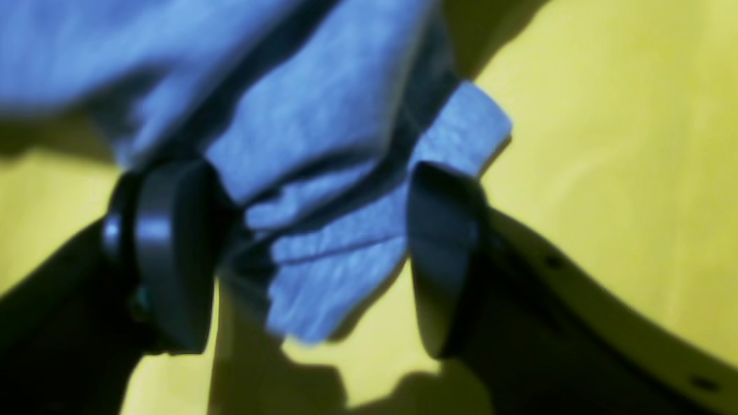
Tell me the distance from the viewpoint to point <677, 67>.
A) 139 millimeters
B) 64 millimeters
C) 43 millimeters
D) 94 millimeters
A) 139 millimeters
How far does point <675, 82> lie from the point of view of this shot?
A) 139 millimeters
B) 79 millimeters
A) 139 millimeters
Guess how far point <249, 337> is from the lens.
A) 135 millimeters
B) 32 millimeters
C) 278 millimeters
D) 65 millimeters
A) 135 millimeters
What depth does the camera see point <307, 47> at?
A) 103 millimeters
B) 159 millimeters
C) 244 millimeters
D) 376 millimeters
A) 103 millimeters
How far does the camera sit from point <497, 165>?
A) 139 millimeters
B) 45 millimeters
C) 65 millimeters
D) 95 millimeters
A) 139 millimeters
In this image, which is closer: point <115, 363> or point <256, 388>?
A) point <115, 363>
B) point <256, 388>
A) point <115, 363>
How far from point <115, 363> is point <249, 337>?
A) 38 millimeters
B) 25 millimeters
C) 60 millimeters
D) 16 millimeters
C) 60 millimeters
